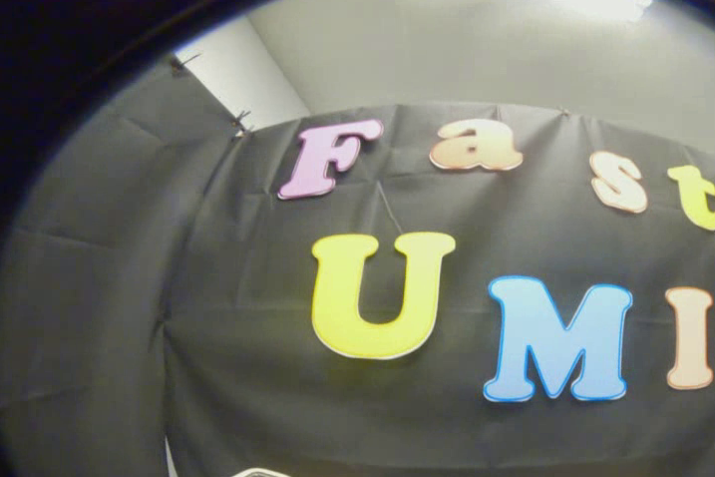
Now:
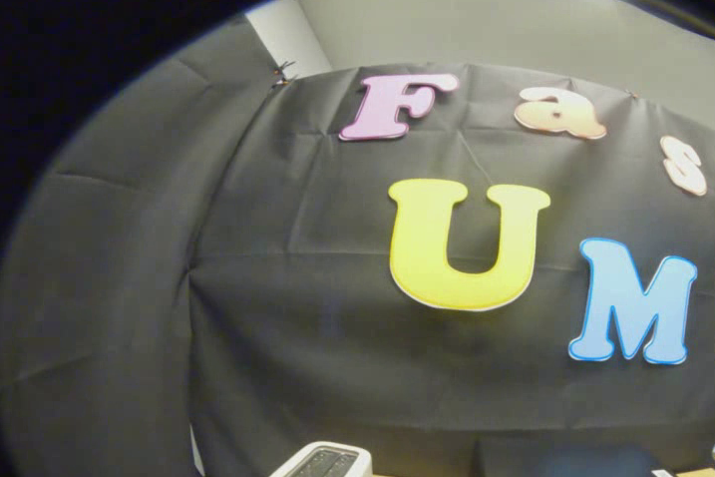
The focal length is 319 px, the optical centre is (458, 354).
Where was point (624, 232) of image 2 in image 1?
[544, 265]
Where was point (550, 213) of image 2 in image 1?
[458, 256]
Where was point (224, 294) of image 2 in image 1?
[191, 342]
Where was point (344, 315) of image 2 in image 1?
[280, 362]
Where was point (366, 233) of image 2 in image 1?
[297, 288]
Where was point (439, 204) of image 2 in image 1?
[352, 259]
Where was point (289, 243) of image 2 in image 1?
[238, 299]
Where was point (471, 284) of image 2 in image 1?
[379, 334]
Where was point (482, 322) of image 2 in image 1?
[397, 368]
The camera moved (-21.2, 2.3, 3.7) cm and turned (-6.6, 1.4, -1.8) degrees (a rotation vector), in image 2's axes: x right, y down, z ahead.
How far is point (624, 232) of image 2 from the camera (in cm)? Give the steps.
Match in image 1: (544, 265)
Lens distortion: too large to triangulate
Depth ≈ 65.3 cm
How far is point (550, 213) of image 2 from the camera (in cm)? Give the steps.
Match in image 1: (458, 256)
Lens distortion: too large to triangulate
Depth ≈ 64.3 cm
